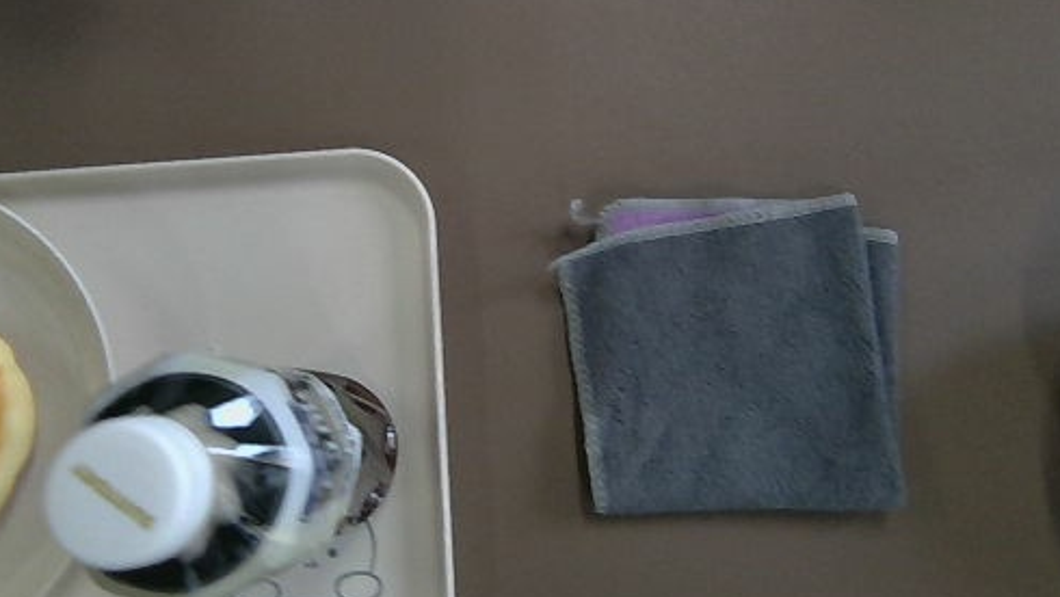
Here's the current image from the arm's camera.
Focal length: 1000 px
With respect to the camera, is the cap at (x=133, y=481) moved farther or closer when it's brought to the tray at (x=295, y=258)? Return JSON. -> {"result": "farther"}
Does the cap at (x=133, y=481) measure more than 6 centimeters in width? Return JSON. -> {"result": false}
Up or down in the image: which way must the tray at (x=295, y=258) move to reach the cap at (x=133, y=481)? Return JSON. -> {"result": "down"}
